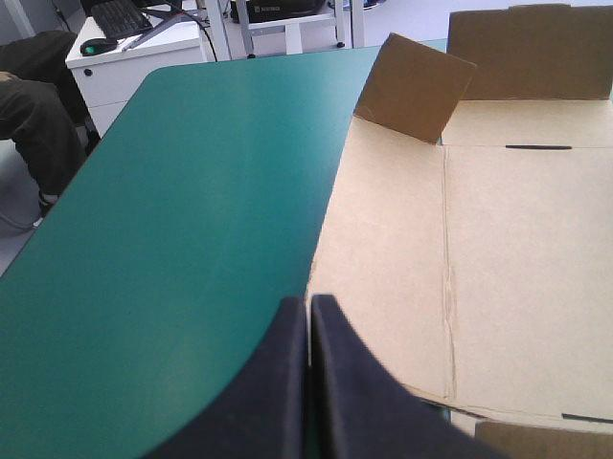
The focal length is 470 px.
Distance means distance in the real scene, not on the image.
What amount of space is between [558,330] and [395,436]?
272 mm

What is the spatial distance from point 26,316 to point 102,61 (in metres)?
1.175

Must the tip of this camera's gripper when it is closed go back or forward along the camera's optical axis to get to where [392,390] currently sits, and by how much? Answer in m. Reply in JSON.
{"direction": "back", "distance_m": 0.045}

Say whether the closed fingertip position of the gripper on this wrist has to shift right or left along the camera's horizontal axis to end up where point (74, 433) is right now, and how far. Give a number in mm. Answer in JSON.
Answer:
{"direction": "left", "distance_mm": 133}

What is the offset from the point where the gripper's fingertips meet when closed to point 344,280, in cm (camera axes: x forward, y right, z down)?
(20.7, 2.7, 2.0)

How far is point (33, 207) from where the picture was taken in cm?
177.7

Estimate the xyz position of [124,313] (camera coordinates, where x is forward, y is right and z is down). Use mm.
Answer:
(342, -128, 77)

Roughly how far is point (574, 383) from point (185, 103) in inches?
19.93

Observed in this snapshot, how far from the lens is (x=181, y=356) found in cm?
30.7

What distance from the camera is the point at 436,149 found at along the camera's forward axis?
0.455 meters

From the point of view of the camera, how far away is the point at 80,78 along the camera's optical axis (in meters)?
1.379

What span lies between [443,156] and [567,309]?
18.6 cm

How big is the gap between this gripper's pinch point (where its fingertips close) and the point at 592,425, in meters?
0.208

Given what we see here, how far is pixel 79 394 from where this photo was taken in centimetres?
29.5

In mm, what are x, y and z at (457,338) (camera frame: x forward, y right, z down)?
(293, 95, 82)

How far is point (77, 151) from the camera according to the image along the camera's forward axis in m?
1.556

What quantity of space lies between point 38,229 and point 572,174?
0.470 m

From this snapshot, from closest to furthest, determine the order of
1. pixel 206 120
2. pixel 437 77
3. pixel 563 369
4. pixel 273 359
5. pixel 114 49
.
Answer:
pixel 273 359 < pixel 563 369 < pixel 437 77 < pixel 206 120 < pixel 114 49

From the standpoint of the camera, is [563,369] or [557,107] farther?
[557,107]

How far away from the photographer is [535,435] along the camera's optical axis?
21.9 cm

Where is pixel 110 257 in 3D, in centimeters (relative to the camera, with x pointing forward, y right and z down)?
(39.1, -15.7, 4.3)

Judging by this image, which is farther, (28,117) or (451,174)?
(28,117)

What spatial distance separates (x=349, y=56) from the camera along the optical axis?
0.654 metres

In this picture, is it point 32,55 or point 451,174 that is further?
point 32,55

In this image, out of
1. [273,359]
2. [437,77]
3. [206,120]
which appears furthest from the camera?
[206,120]

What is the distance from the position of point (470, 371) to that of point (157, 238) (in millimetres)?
262

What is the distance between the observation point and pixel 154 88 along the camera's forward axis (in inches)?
25.75
